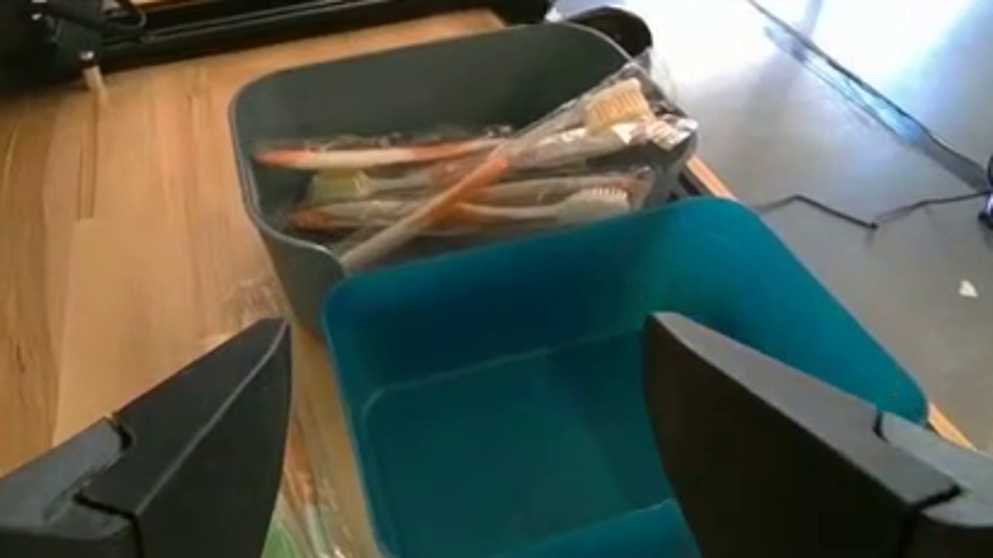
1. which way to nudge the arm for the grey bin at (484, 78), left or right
right
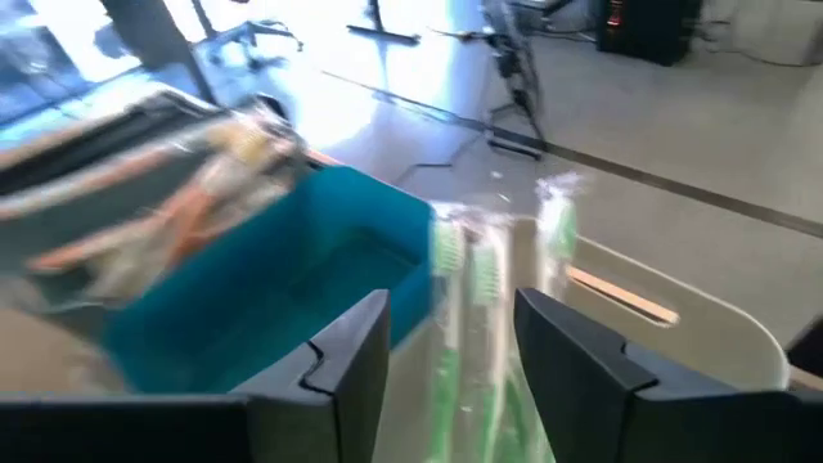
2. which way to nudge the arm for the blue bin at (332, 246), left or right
left
